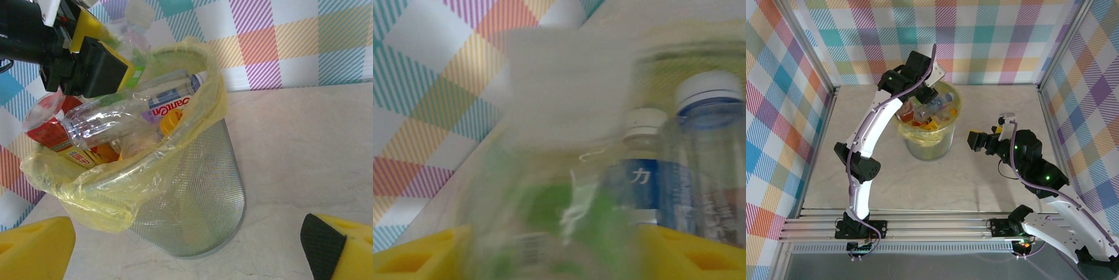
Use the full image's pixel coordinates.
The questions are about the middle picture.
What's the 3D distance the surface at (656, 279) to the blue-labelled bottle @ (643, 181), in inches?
About 3.1 in
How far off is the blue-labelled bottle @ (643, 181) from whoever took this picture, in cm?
About 14.9 cm
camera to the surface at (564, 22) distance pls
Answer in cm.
About 47.9 cm
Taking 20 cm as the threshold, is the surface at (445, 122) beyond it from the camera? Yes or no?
Yes
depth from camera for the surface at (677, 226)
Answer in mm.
About 133 mm
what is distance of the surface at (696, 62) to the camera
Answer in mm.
About 125 mm
